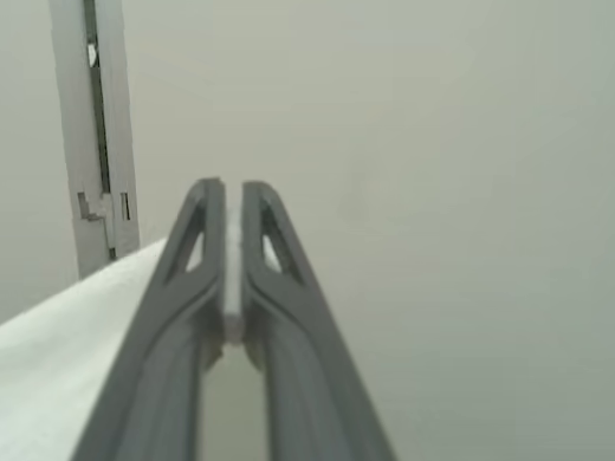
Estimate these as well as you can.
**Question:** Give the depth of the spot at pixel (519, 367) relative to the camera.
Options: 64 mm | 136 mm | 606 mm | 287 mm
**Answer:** 606 mm

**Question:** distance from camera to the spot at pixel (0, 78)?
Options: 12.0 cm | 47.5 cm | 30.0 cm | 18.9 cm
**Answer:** 47.5 cm

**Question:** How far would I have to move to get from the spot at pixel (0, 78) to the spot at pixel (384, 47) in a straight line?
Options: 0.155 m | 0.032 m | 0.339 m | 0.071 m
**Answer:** 0.339 m

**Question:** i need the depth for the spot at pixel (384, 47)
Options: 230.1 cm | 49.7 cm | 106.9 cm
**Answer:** 49.7 cm

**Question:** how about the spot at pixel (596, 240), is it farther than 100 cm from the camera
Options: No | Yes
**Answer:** No

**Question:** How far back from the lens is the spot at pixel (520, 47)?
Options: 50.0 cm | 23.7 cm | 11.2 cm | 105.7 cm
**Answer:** 50.0 cm

